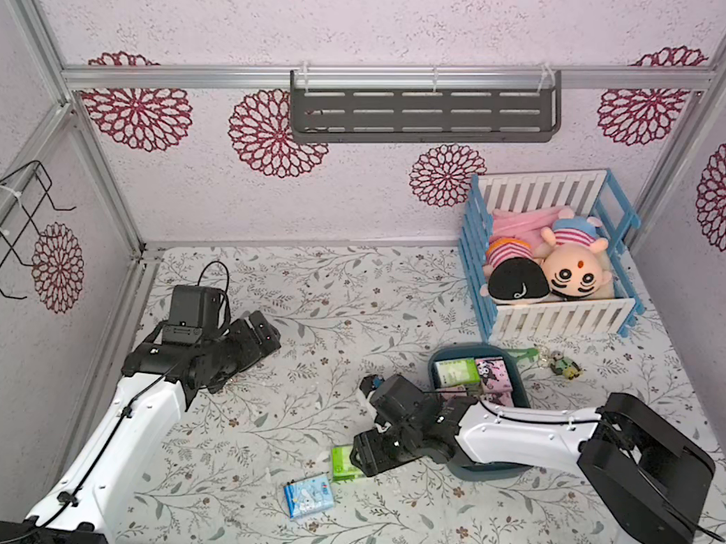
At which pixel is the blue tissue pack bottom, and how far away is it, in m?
(304, 496), 0.840 m
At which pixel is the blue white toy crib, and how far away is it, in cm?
(490, 192), 109.9 cm
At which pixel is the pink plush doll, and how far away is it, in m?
(512, 273), 1.031 m
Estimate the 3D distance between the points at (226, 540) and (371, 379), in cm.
34.2
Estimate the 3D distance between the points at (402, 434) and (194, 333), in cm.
33.1
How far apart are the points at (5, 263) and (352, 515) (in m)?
0.66
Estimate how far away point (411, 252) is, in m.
1.23
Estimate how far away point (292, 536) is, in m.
0.83
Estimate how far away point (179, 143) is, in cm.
107.5
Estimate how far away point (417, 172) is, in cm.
115.2
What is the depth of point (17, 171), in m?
0.83
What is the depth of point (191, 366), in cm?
58.9
